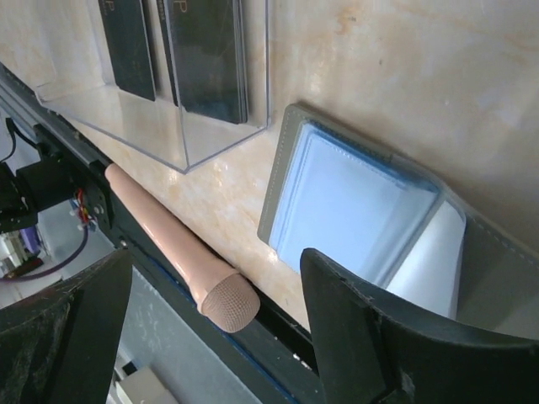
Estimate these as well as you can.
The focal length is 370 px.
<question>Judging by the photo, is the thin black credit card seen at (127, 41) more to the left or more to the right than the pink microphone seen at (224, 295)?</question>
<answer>Left</answer>
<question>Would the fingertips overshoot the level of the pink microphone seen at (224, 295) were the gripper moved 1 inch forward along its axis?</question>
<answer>No</answer>
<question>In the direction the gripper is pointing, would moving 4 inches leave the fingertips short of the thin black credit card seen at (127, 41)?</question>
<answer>Yes</answer>
